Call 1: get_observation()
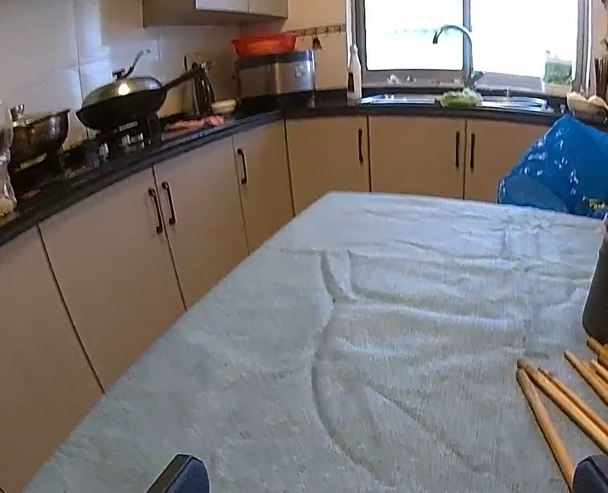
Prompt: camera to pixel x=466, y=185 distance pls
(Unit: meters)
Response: 1.525 m

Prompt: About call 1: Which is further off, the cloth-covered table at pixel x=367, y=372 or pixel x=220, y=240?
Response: pixel x=220, y=240

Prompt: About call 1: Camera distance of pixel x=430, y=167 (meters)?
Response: 1.562 m

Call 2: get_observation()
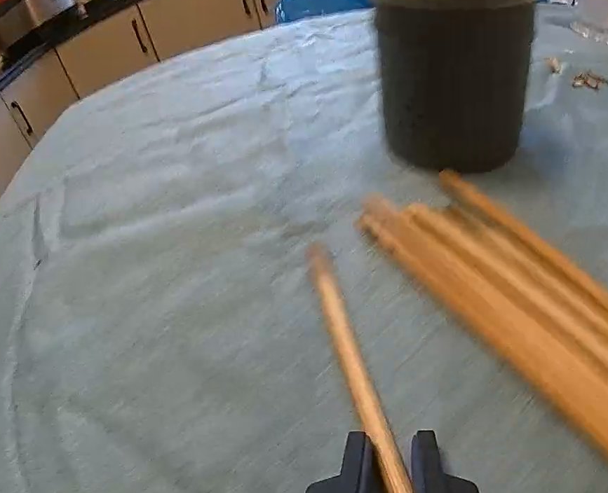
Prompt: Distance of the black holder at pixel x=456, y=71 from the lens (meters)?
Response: 0.164 m

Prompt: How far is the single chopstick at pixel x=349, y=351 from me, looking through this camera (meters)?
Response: 0.146 m

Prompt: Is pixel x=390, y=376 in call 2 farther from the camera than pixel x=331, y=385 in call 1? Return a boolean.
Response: false

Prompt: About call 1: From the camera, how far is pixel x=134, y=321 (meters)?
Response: 1.113 m

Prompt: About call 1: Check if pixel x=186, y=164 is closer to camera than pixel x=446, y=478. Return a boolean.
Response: false

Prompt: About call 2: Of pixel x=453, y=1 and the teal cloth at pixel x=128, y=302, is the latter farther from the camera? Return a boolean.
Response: true

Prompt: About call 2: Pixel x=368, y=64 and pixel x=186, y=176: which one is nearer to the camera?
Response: pixel x=186, y=176

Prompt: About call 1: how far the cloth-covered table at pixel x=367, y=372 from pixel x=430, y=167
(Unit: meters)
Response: 1.388 m

